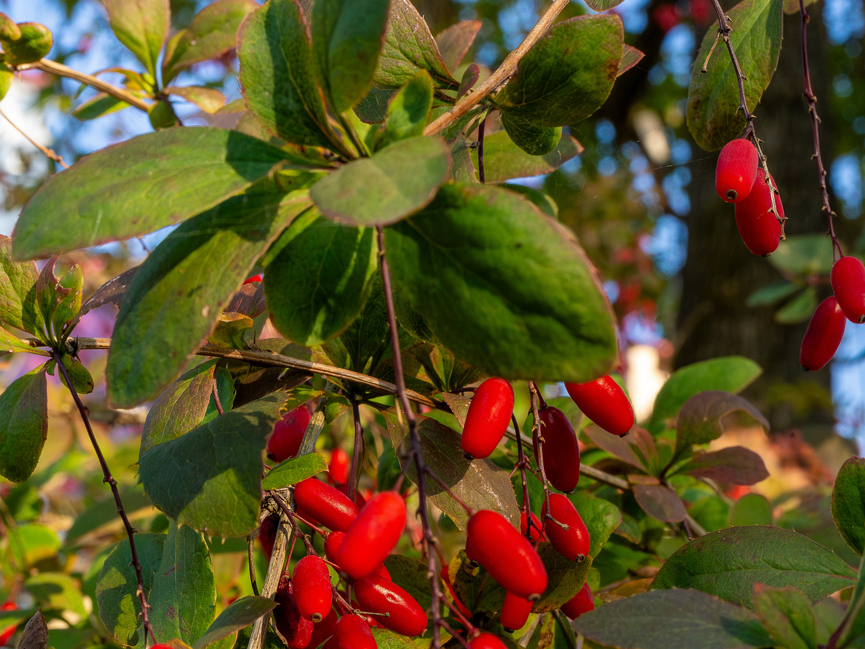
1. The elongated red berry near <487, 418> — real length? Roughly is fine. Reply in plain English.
It comes to about 1 centimetre.
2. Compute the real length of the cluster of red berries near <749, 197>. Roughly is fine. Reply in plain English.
I'd put the cluster of red berries near <749, 197> at 2 centimetres.
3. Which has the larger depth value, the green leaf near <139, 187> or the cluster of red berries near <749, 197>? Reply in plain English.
Probably the cluster of red berries.
